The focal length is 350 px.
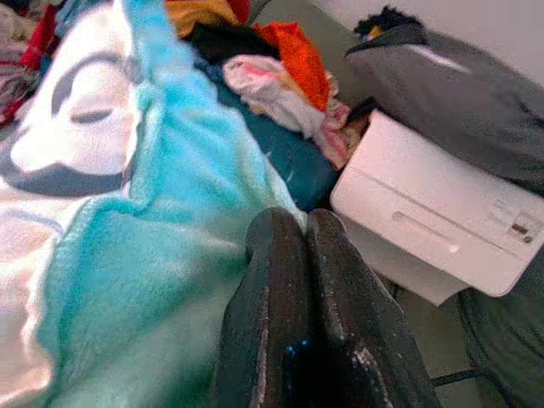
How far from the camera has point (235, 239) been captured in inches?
4.33

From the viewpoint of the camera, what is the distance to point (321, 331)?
0.06m

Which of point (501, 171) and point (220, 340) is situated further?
point (501, 171)

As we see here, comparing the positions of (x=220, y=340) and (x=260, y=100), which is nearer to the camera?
(x=220, y=340)

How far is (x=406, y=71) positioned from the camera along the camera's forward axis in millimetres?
607

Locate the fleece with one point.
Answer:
(128, 221)

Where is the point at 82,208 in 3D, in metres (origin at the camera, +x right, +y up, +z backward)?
(-0.049, -0.002, -0.087)

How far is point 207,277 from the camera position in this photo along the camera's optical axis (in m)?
0.10

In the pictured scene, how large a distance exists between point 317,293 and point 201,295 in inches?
1.57

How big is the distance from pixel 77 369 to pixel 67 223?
33 mm

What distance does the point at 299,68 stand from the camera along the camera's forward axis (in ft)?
2.48

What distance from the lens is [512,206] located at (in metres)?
0.63

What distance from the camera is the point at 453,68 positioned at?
57.2cm

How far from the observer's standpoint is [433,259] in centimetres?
65.7

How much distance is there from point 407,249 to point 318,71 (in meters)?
0.44

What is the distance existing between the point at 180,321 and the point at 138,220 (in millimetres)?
31

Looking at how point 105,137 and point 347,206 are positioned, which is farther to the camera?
point 347,206

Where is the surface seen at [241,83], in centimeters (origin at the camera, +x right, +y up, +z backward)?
(-6.2, 22.8, -66.4)
